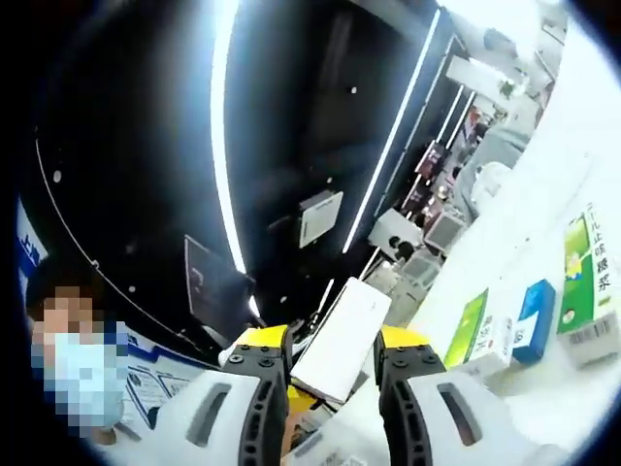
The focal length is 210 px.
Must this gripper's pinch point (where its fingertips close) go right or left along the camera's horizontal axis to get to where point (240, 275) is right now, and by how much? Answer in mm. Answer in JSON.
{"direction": "left", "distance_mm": 342}

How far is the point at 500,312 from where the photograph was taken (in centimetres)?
13.5

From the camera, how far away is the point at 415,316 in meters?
0.67

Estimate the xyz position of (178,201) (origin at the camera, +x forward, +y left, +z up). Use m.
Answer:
(1.643, 1.526, 0.361)

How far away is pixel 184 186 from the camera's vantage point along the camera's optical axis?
162.5 cm

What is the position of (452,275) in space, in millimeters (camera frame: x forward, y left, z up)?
(605, -418, -129)

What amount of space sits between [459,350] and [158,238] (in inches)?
97.12

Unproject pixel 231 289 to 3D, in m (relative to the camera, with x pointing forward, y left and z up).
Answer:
(0.754, 0.400, -0.214)

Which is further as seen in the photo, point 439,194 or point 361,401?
point 439,194

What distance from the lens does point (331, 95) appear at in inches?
86.02

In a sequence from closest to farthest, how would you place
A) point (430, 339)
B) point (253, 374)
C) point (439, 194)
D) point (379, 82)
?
1. point (253, 374)
2. point (430, 339)
3. point (379, 82)
4. point (439, 194)

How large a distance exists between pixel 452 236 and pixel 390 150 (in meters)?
2.58

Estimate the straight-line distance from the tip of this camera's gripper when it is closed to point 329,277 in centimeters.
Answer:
508.6

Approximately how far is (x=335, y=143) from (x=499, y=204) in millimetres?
2630

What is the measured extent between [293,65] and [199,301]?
226.1cm

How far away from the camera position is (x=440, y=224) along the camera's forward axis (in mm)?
2227

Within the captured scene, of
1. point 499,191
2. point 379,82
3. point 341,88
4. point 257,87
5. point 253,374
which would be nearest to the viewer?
point 253,374

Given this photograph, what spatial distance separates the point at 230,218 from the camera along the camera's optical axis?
2.04 meters

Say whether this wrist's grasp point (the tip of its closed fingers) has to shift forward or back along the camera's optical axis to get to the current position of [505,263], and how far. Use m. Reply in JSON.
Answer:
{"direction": "forward", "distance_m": 0.154}

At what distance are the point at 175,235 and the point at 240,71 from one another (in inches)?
70.98

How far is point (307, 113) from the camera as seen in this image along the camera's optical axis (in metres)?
2.14

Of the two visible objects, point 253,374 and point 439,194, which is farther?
point 439,194

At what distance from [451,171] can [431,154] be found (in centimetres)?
43.7

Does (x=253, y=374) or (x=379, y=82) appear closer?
(x=253, y=374)

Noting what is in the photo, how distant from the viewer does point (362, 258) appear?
5.09 m

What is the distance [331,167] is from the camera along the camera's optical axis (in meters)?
3.07

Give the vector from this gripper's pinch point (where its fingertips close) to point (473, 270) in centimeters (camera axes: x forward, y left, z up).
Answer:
(31.4, -36.4, -3.1)
